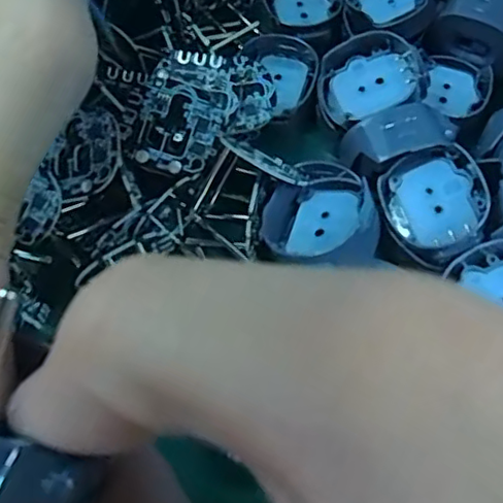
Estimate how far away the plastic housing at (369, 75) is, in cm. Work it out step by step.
Opposite edges: (317, 81), (421, 81)
Physical span ~ 2.8 cm
Apparent span = 421 - 317 = 104 px
Focal length ~ 610 px
Depth = focal length * physical span / apparent span = 610 * 2.8 / 104 = 16.4 cm
